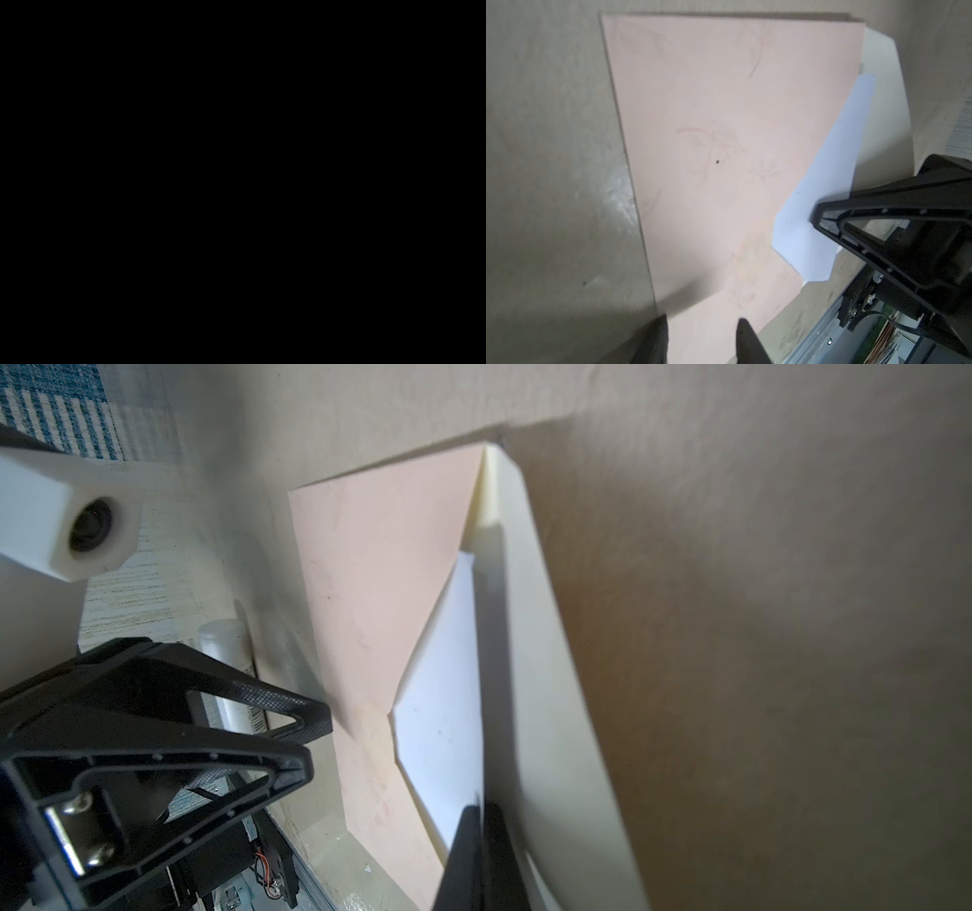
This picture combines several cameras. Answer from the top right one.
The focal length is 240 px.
* **the white letter near (825, 198) left-right offset from the fingertips:** 7.6 centimetres right
* **approach-axis distance from the jaw tips to the white letter near (825, 198):** 6.3 centimetres
